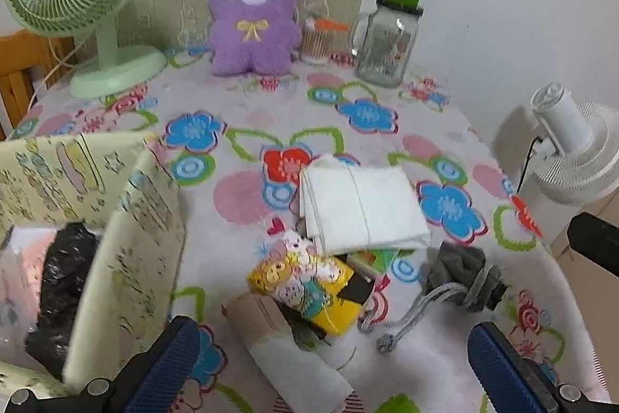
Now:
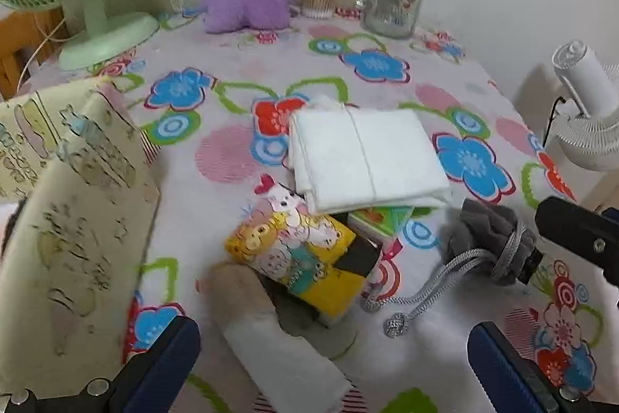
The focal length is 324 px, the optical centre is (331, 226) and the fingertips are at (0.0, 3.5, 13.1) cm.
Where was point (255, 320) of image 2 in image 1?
[275, 339]
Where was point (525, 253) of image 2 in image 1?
[491, 285]
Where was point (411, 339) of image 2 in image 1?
[398, 354]
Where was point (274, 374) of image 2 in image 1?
[292, 380]
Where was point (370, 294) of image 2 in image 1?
[364, 319]
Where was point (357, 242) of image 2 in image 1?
[355, 277]
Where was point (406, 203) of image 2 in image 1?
[393, 246]
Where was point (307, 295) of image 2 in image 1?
[316, 319]
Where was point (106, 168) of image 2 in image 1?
[154, 214]
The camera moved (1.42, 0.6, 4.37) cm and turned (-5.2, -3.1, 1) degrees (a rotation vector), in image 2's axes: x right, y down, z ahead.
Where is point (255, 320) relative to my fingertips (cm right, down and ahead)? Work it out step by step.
Match in image 1: (275, 339)
Lens distortion: small
Without the rotation = (275, 339) rotated by (5.2, 3.1, -1) degrees = (296, 307)
Shift in x = 296 - 255 = 41 px
Pixels from centre = 296 - 331 = -35 px
Depth = (focal length * move right - pixels from centre * move ahead) / shift = (324 * 1.42 - (-35) * 4.37) / 41 = (460.08 - (-152.95)) / 41 = 613.03 / 41 = 15.0 cm
Right of the camera ~ -3.7 cm
Down from the camera ~ 4.6 cm
From the fingertips = (right, down, depth) - fingertips = (-3.7, 4.6, 15.0) - (0.0, 3.5, 13.1) = (-3.7, 1.1, 1.9) cm
Between the fingers? no
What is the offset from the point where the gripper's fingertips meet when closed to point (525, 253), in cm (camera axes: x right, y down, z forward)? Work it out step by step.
Match in image 1: (491, 285)
Lens distortion: too large to triangulate
Estimated depth ~ 16.7 cm
Right of the camera ~ 11.5 cm
Down from the camera ~ 1.6 cm
From the fingertips = (right, down, depth) - fingertips = (11.5, 1.6, 16.7) - (0.0, 3.5, 13.1) = (11.5, -1.9, 3.6) cm
Between the fingers? no
